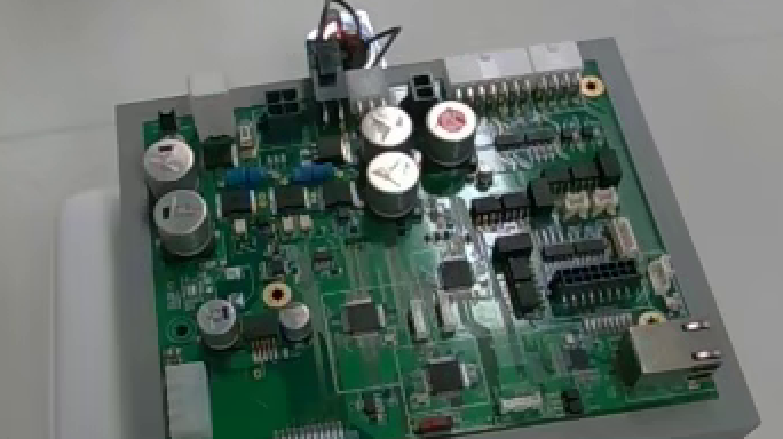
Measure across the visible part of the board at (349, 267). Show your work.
Real span ~ 17.3 cm
Edges: (153, 290), (658, 231)
Span in the image = sqrt((658 - 153)**2 + (290 - 231)**2) = 508 px
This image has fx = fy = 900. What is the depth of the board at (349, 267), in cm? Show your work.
Depth = focal length * real span / span in the image = 900 * 17.3 / 508 = 30.6 cm
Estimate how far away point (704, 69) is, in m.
0.516
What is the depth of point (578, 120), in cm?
32.9
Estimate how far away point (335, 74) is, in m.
0.326
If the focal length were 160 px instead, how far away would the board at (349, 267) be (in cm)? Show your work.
Depth = focal length * real span / span in the image = 160 * 17.3 / 508 = 5.4 cm
